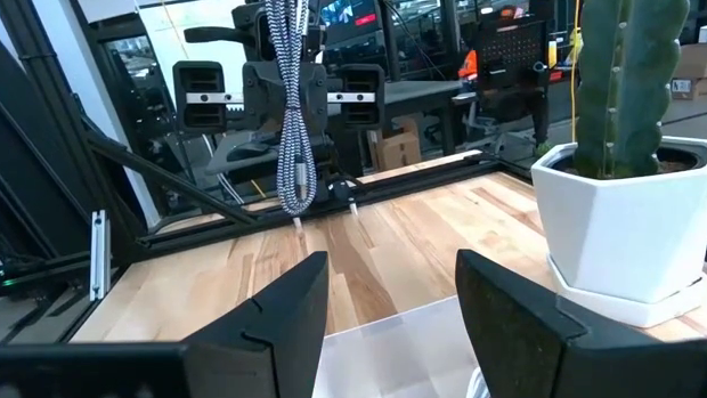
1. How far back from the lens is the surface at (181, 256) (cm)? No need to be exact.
68 cm
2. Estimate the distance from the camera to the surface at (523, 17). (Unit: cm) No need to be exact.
223 cm
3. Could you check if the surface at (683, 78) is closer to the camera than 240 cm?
nope
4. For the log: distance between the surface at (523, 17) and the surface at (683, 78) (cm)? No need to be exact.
340 cm
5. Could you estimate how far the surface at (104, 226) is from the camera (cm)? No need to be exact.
64 cm
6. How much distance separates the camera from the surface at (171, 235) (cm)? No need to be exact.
73 cm
